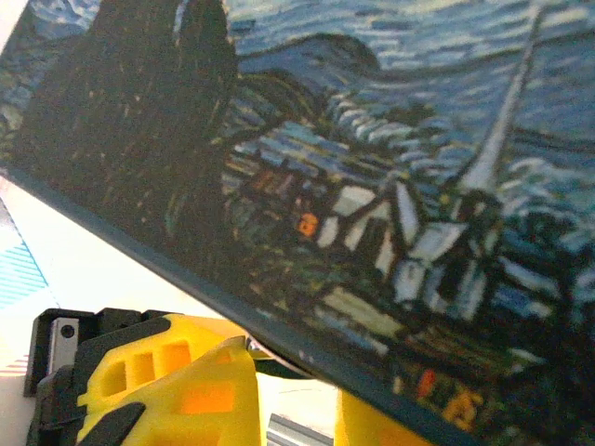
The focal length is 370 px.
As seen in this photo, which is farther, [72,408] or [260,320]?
[72,408]

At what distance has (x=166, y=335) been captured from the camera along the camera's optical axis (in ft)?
0.417

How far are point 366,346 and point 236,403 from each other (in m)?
0.026

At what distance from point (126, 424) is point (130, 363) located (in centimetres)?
7.8

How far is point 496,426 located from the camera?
0.052 m

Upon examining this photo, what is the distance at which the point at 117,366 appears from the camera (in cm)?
12.8

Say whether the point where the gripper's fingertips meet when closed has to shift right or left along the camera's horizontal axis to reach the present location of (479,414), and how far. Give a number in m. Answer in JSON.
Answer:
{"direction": "right", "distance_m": 0.026}

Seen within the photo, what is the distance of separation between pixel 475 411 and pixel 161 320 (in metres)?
0.107

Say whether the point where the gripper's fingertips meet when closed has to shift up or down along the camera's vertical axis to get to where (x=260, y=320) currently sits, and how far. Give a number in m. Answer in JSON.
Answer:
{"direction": "up", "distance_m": 0.018}

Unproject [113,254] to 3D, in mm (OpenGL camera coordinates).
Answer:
(-191, -32, -388)

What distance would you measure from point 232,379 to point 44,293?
2.338ft

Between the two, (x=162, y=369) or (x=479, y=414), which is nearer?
(x=479, y=414)

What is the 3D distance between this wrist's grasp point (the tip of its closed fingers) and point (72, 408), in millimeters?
92

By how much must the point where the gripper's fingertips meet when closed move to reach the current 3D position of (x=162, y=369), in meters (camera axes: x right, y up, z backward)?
(-0.047, -0.015, -0.032)

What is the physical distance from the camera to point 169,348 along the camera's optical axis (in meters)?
0.126

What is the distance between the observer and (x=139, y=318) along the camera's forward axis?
184mm

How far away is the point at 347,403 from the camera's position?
6.6 cm

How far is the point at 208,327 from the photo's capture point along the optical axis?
12.5cm

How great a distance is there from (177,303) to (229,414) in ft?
1.027

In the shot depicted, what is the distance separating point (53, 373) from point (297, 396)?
0.683 feet

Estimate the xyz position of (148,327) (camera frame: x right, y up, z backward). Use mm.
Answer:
(-52, -37, -131)

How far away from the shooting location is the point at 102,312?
0.577 ft

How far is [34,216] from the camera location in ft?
1.584

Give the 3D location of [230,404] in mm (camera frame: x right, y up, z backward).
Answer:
(-11, -32, -64)
